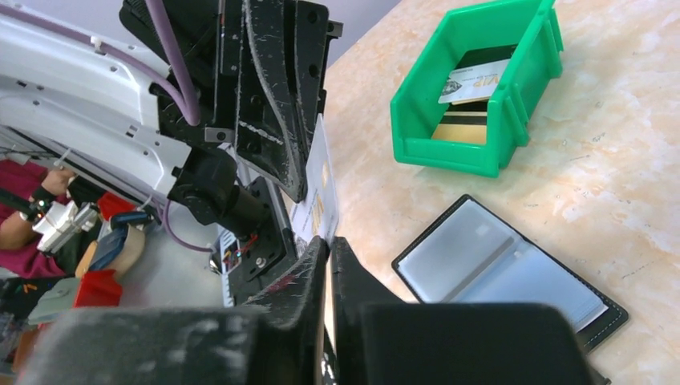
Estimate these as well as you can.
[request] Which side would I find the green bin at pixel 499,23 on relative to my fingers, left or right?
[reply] Right.
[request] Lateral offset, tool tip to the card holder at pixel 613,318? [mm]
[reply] 181 millimeters right.
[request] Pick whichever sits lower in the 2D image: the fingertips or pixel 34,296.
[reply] Pixel 34,296.
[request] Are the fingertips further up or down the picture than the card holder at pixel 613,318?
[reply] Up.
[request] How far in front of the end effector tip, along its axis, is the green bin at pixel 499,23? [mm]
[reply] 296 millimeters.
